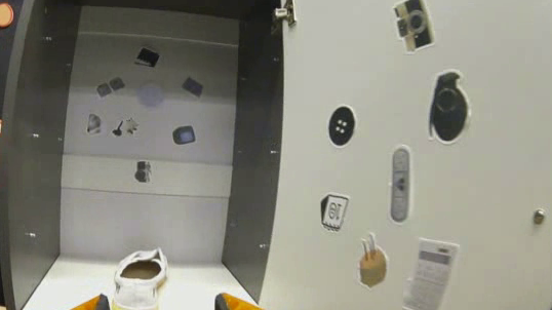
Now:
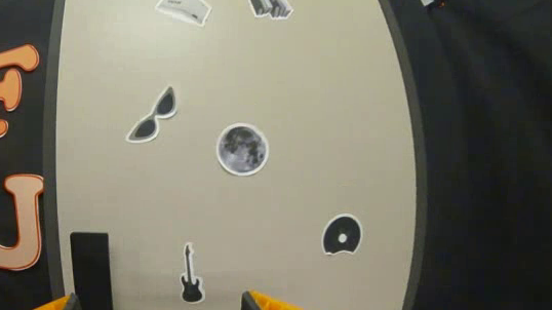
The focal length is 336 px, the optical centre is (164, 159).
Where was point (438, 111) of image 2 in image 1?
hidden
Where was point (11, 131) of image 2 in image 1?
out of view
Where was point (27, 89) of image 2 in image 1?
out of view
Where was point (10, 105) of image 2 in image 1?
out of view
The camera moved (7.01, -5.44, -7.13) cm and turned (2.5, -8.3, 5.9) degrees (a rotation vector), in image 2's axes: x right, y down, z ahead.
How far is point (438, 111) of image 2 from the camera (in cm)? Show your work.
Match in image 1: hidden, so can't triangulate
Depth by eye: about 81.1 cm
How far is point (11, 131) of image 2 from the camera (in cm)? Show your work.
Match in image 1: out of view, so can't triangulate
Depth by eye: about 92.3 cm
